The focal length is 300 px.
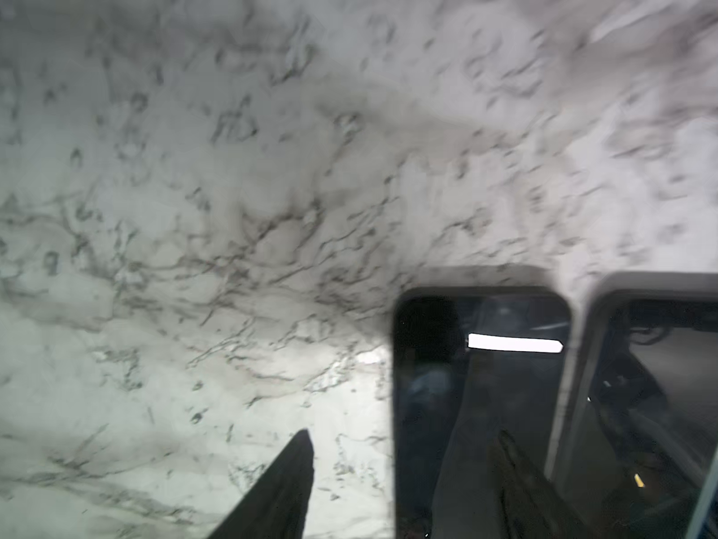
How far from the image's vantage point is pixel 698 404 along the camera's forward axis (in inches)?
4.33

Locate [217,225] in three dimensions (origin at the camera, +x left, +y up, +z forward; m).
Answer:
(0.052, 0.015, 0.122)

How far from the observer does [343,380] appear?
134 mm

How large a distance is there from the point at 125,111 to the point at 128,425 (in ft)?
0.41

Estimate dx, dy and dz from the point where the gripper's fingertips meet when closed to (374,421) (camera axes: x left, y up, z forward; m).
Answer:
(0.004, -0.013, 0.047)

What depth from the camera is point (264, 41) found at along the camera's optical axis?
10.4cm

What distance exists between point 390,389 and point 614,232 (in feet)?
0.36

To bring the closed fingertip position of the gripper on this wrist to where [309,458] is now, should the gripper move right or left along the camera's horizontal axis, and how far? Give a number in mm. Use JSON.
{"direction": "left", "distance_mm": 27}

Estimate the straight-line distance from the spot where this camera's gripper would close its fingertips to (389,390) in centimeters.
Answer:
4.2

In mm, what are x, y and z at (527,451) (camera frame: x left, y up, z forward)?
(-80, -80, 131)

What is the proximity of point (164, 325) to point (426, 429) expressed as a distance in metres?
0.12

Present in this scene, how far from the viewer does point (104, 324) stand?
13.9 cm

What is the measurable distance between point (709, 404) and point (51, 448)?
0.30 m

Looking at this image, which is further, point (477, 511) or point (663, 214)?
point (477, 511)

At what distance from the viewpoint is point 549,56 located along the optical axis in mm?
94

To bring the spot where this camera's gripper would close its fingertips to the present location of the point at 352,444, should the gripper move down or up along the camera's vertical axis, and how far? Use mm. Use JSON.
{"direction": "down", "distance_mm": 25}

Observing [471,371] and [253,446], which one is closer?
[471,371]

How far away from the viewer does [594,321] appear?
0.11 meters

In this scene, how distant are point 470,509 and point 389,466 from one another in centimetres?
5.0

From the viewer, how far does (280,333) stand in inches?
5.18

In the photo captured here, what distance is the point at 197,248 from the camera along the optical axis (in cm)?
12.5

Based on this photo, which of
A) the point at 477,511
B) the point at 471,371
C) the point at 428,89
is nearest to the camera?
the point at 428,89

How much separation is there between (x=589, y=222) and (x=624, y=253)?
0.066ft

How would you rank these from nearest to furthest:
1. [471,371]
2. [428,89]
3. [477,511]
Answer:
1. [428,89]
2. [471,371]
3. [477,511]

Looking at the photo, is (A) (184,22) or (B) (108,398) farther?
(B) (108,398)

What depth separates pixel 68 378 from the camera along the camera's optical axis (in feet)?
0.48

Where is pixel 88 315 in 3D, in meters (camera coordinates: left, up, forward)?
(0.108, -0.018, 0.138)
